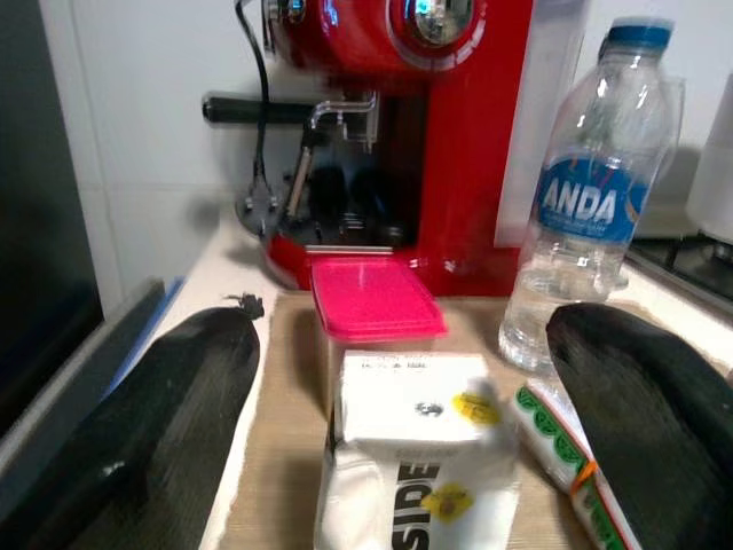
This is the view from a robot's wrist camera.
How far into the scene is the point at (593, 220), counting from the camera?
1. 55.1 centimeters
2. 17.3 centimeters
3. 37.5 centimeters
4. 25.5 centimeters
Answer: 4.
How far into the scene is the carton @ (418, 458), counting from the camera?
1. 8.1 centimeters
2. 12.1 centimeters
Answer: 2.
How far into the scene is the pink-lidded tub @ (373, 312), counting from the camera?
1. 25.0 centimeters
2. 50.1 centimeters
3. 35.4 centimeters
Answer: 1.
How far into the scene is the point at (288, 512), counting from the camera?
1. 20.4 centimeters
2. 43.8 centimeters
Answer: 1.
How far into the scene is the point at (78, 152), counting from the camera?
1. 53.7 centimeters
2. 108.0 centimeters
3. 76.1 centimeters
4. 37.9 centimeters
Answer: 1.
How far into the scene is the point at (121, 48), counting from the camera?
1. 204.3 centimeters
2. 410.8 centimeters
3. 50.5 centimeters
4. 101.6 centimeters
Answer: 3.
